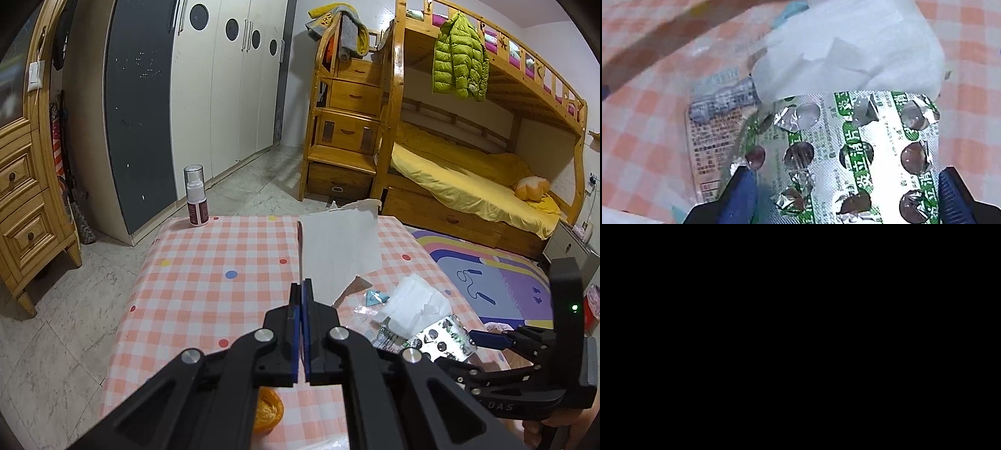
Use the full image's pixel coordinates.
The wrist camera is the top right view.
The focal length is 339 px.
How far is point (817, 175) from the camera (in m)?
0.115
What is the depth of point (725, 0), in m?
0.220
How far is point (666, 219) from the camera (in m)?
0.131
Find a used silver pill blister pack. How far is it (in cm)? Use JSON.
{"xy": [853, 166], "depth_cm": 11.5}
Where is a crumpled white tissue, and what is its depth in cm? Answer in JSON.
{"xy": [863, 46], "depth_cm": 14.9}
